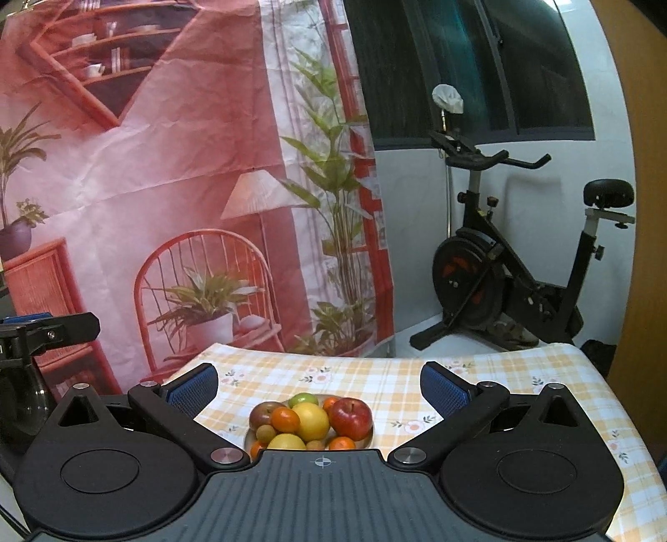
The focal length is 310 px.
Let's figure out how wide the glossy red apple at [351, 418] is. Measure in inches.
2.5 in
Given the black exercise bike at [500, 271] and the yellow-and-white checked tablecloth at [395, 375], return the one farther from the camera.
the black exercise bike
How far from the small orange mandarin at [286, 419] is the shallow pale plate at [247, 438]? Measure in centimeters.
8.8 cm
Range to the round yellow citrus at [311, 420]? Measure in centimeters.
41.5 cm
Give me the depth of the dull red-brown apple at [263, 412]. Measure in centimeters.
43.4 cm
